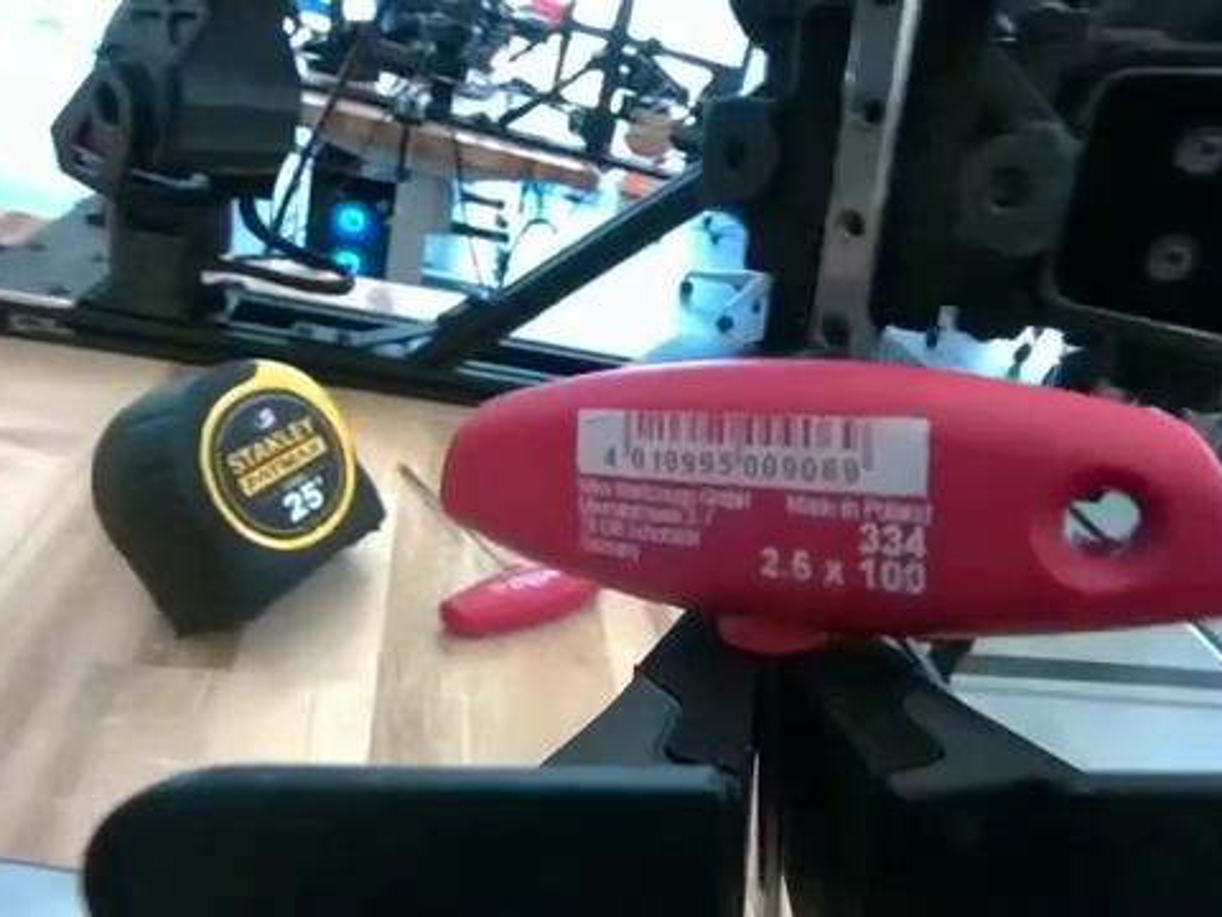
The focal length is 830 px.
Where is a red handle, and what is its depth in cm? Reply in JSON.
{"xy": [818, 495], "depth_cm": 7.5}
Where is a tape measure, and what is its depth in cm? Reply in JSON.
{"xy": [235, 495], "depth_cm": 26.7}
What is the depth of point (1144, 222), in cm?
14.9
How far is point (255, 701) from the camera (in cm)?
27.1
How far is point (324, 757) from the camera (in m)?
0.260
